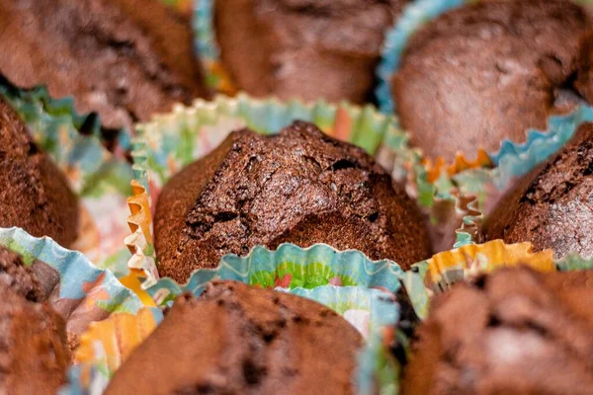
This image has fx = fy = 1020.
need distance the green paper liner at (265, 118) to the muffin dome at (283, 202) Roughly 49 mm.
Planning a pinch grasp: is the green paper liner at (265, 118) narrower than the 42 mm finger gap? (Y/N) N.
